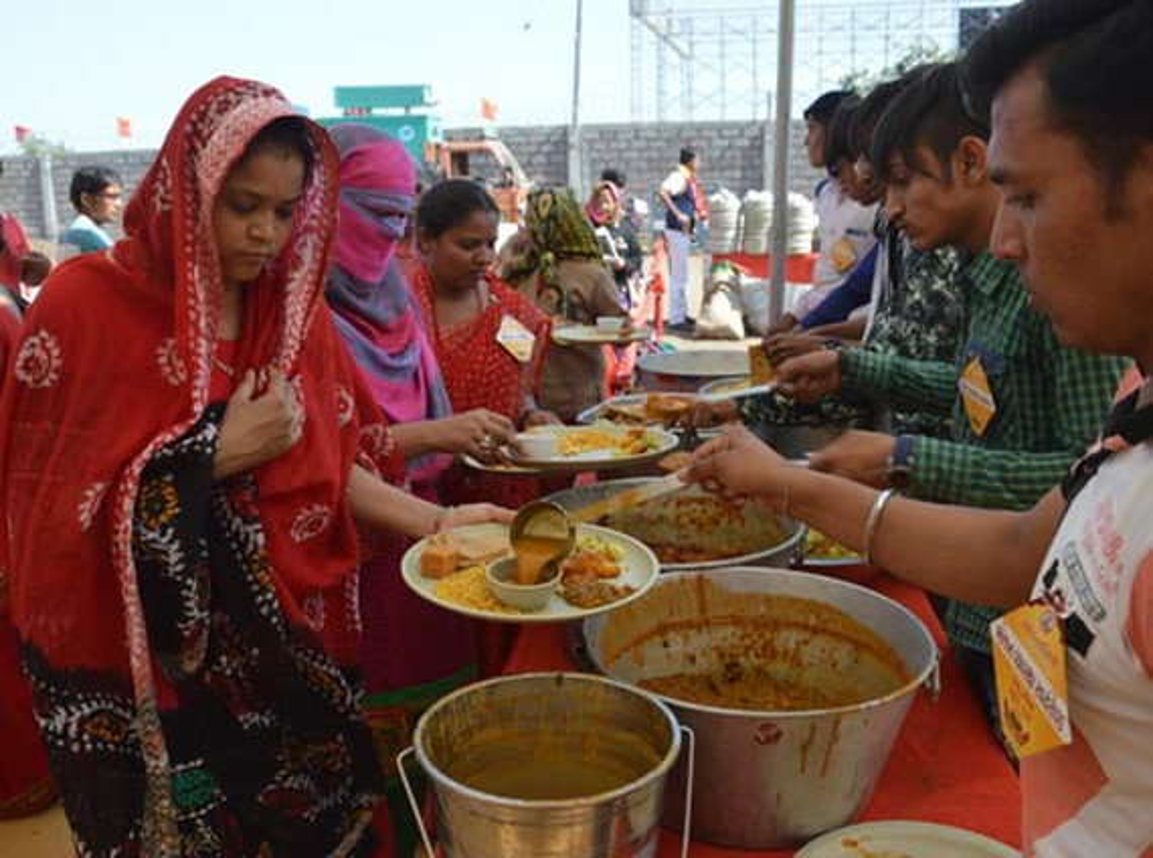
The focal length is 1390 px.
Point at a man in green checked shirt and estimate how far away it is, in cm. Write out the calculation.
Location: (992, 367)
Opposite edges: (931, 69), (992, 719)
Size in the image = sqrt((992 - 931)**2 + (719 - 69)**2) = 653 px
True size ~ 90.9 cm
Depth = focal length * true size / size in the image = 1390 * 90.9 / 653 = 193.5 cm
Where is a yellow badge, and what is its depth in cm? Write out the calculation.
Location: (1032, 680)
Opposite edges: (1026, 606), (1038, 751)
Size in the image = sqrt((1038 - 1026)**2 + (751 - 606)**2) = 145 px
True size ~ 13.5 cm
Depth = focal length * true size / size in the image = 1390 * 13.5 / 145 = 129.4 cm
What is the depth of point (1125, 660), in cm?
119.6
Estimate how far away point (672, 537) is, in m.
2.347
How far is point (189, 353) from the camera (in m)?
1.862
